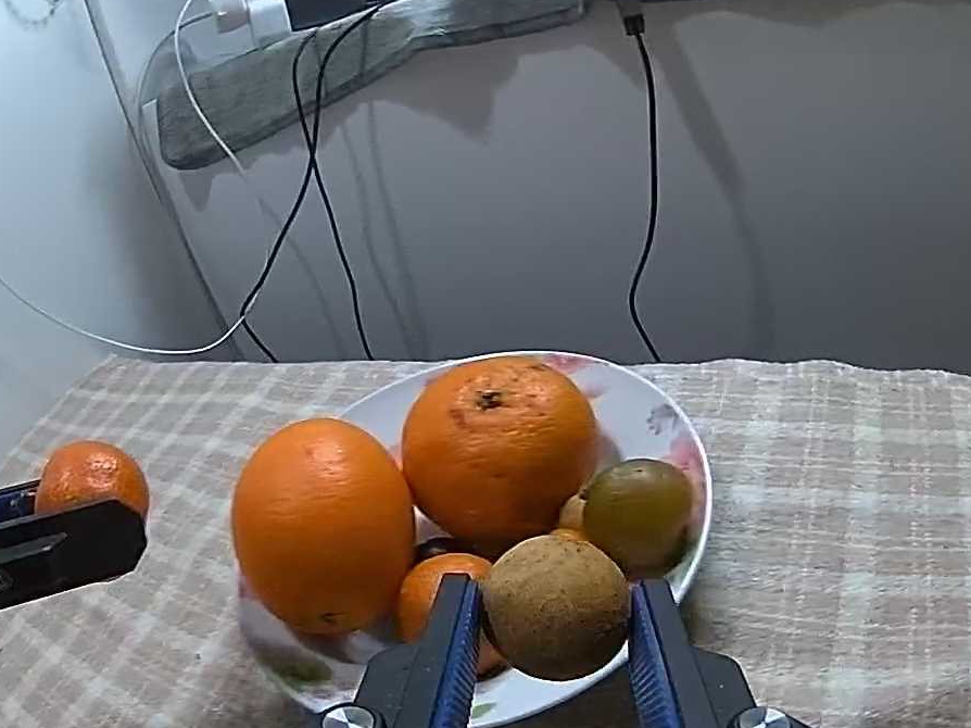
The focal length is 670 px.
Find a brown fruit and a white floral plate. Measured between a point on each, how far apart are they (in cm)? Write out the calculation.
Brown fruit: at (556, 597), depth ≈ 11.0 cm
White floral plate: at (641, 421), depth ≈ 25.5 cm
Gap in the image plane ≈ 4.6 cm
Depth gap = 25.5 − 11.0 = 14.5 cm
Distance = √(gap in the image plane² + depth gap²) = √(4.6² + 14.5²) = 15.2 cm
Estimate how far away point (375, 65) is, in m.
0.414
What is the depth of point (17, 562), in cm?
10.9
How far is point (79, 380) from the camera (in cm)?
48.9
